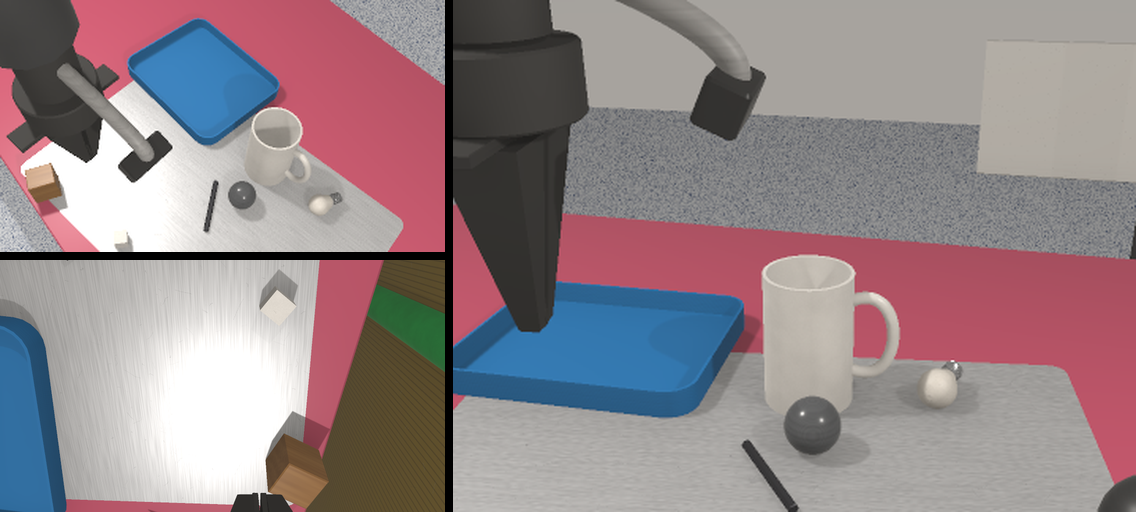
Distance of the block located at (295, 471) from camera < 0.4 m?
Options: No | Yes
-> Yes
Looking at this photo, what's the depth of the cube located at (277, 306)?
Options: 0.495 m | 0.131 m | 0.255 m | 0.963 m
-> 0.255 m
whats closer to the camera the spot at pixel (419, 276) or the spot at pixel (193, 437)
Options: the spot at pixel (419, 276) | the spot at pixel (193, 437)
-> the spot at pixel (193, 437)
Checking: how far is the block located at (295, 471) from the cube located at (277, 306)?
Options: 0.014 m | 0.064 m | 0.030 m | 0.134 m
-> 0.134 m
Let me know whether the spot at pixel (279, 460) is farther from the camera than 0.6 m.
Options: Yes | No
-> No
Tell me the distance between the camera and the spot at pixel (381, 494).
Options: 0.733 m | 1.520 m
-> 0.733 m
